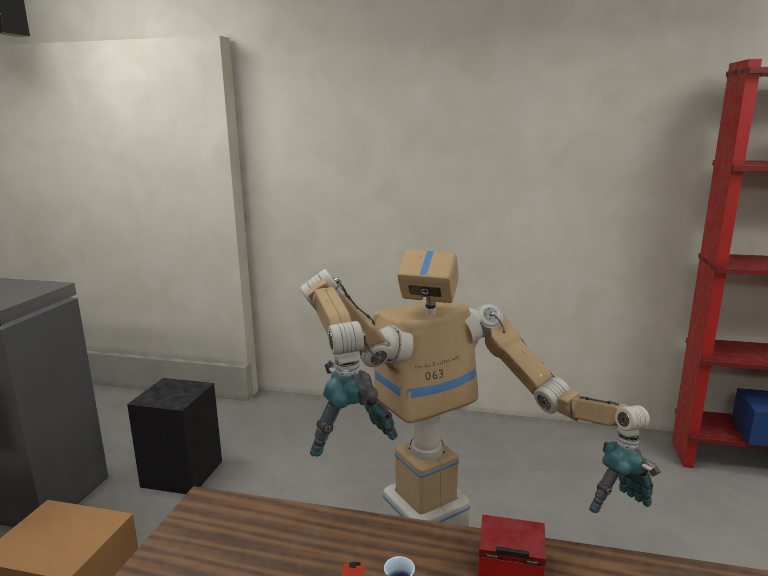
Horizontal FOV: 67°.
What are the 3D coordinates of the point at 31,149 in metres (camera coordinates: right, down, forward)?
(-2.618, -1.028, 4.286)

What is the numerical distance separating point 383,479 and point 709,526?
5.833 ft

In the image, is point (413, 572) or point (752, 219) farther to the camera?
point (752, 219)

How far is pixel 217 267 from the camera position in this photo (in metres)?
4.213

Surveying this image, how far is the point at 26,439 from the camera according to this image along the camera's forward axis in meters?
2.900

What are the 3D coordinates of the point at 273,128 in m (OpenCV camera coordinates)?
(-0.763, -1.101, 3.984)

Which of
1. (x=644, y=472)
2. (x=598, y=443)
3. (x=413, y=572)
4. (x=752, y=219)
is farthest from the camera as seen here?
(x=598, y=443)

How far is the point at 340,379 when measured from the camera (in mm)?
1371

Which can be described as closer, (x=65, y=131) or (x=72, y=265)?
(x=65, y=131)

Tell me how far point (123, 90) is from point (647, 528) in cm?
423.9

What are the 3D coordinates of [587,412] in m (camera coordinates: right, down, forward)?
(0.653, 0.399, 1.851)

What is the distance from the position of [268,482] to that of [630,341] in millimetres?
2499

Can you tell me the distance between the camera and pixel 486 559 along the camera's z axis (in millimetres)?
1624

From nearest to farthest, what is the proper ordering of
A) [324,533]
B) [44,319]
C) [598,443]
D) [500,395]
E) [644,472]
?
1. [644,472]
2. [324,533]
3. [44,319]
4. [598,443]
5. [500,395]

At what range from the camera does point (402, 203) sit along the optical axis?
12.887ft

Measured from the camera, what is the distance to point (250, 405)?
172.15 inches

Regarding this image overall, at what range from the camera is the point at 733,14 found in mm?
3200

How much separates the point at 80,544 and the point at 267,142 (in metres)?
2.657

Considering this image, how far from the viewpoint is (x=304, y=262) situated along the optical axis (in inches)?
166.10

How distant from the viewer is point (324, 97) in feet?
12.611

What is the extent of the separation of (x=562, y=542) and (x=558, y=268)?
7.521 feet

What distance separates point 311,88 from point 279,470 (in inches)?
97.60

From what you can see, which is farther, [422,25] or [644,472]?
[422,25]
